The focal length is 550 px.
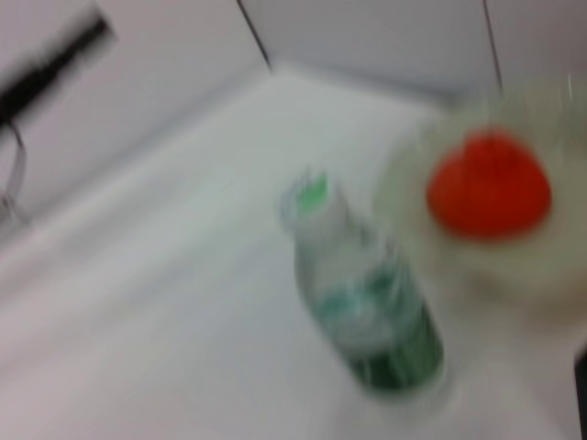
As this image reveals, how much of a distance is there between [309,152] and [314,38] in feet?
0.597

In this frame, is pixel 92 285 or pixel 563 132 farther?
pixel 92 285

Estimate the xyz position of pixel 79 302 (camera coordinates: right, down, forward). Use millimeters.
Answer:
(-218, 81, 555)

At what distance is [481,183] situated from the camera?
371mm

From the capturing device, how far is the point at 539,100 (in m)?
0.436

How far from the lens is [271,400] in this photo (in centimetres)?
38.2

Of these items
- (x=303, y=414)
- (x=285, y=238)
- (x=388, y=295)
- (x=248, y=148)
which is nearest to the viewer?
(x=388, y=295)

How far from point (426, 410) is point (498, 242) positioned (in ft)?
0.397

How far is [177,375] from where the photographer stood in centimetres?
43.3

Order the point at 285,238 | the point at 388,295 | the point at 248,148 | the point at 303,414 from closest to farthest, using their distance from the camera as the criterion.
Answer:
the point at 388,295 < the point at 303,414 < the point at 285,238 < the point at 248,148

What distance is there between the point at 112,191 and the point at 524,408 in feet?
1.802

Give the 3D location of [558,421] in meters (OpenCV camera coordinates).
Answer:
(0.139, 0.108, 0.302)

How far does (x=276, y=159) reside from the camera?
60.8 centimetres

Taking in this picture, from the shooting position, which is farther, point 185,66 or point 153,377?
point 185,66

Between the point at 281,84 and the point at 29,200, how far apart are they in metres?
0.357

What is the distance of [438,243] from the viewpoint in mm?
391

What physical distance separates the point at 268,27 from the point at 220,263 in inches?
15.54

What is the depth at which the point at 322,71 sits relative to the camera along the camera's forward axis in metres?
0.720

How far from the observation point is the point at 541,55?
44.6cm

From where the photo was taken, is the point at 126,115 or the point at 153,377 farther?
the point at 126,115

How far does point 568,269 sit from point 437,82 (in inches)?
11.18

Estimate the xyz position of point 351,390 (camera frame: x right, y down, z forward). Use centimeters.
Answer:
(3.4, 11.1, 36.3)

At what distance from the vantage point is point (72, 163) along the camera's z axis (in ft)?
2.378
